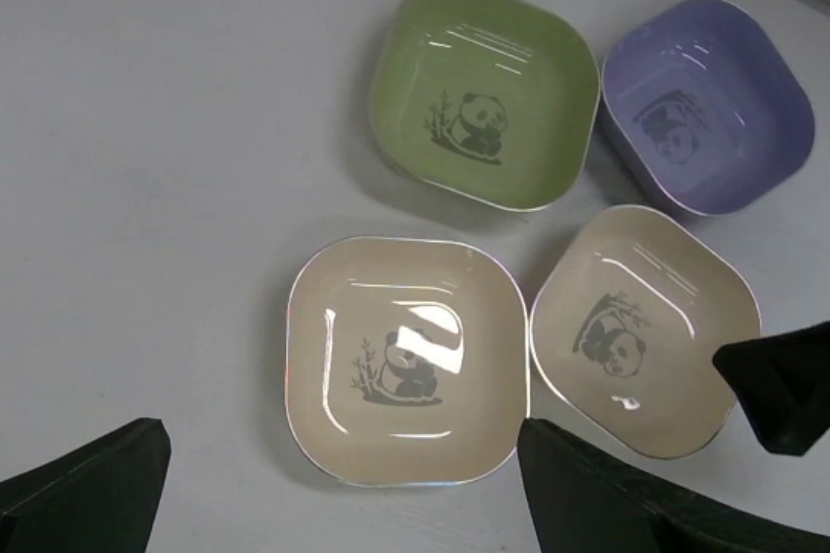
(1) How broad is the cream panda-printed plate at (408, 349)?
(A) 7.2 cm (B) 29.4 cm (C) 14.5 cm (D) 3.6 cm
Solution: (C) 14.5 cm
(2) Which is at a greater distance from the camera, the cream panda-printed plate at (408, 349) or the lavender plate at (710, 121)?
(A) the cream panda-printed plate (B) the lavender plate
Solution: (B) the lavender plate
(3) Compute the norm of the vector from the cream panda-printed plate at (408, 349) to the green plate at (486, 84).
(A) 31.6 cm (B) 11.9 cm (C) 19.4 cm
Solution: (C) 19.4 cm
